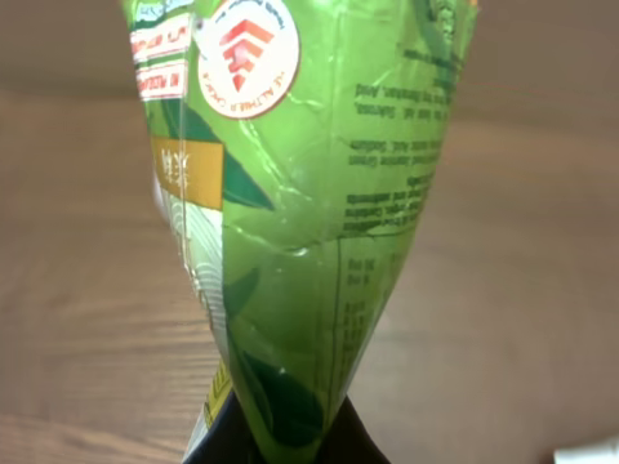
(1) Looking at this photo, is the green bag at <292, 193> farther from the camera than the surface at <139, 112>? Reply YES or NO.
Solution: NO
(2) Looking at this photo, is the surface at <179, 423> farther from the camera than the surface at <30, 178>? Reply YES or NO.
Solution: NO
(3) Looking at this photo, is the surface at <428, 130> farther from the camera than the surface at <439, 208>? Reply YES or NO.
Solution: NO
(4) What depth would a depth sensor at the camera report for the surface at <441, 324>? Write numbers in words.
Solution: forty-one centimetres
